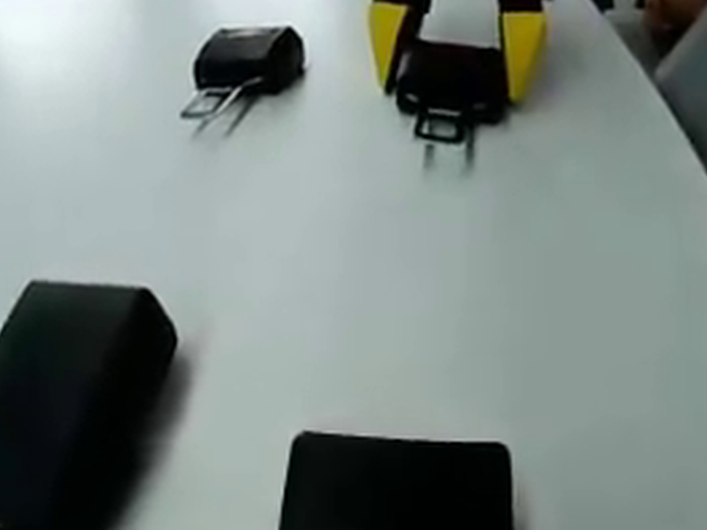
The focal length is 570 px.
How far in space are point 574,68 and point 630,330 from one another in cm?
20.5

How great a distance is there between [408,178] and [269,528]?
0.501ft

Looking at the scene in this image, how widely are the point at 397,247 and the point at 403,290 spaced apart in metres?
0.02

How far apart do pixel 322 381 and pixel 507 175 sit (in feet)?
0.42

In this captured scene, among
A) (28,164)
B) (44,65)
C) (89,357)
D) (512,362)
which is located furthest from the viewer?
(44,65)

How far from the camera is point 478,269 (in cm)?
19.9

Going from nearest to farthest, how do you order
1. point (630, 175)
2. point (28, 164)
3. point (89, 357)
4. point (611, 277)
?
point (89, 357) → point (611, 277) → point (630, 175) → point (28, 164)

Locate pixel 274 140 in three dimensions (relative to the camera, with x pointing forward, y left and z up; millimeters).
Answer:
(261, 37, 59)

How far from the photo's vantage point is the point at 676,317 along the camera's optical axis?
184mm

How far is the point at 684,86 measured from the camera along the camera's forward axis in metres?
0.28

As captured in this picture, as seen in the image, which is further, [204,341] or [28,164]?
[28,164]

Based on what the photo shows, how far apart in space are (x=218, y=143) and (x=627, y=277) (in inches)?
7.47

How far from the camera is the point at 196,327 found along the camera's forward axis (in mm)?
186

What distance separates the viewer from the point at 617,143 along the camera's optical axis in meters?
0.26

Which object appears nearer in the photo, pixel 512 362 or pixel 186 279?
pixel 512 362

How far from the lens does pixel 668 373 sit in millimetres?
167

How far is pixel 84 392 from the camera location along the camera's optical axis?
5.46 inches

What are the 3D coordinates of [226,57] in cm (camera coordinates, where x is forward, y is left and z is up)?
(28.2, 6.6, 11.2)

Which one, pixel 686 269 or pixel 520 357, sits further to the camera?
pixel 686 269

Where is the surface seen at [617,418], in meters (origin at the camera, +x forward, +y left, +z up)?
(0.156, -0.082, -0.044)

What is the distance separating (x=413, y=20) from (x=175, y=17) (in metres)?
0.22

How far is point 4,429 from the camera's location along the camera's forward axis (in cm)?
13.2

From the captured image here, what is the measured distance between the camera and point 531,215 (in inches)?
8.65
